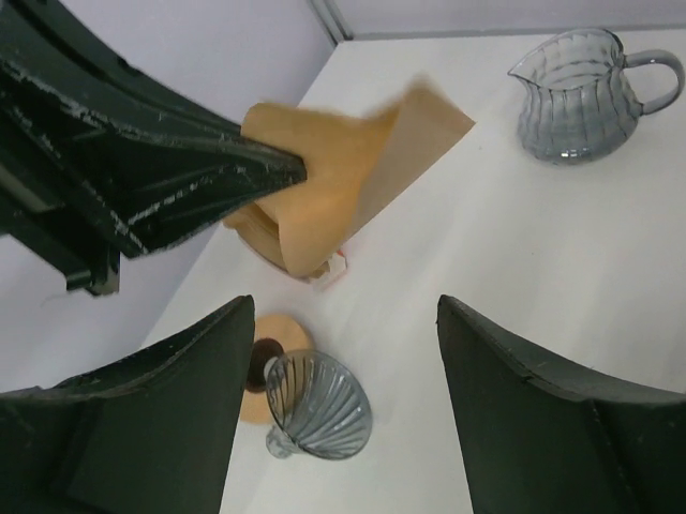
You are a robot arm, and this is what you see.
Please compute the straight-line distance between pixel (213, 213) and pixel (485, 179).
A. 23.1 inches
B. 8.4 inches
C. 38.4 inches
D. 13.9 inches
D
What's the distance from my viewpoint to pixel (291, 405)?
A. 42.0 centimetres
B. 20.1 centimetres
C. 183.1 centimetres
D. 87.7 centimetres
A
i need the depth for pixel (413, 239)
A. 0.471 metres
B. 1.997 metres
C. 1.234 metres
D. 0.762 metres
A
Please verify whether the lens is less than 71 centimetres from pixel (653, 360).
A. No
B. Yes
B
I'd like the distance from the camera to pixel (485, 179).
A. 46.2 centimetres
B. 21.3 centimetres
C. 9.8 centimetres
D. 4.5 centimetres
A
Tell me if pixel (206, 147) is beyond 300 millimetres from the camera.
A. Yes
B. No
B
